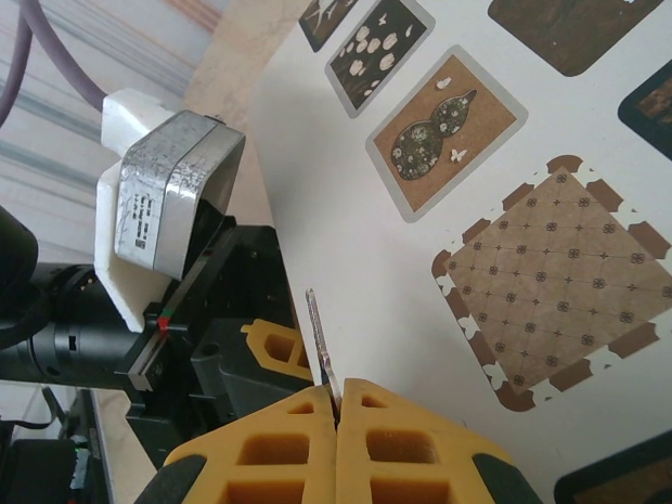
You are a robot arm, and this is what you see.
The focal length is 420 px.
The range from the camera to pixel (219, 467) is 6.1 cm.
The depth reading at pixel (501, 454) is 6.4 cm.
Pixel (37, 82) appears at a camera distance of 55.6 cm.
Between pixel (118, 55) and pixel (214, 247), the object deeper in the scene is pixel (118, 55).
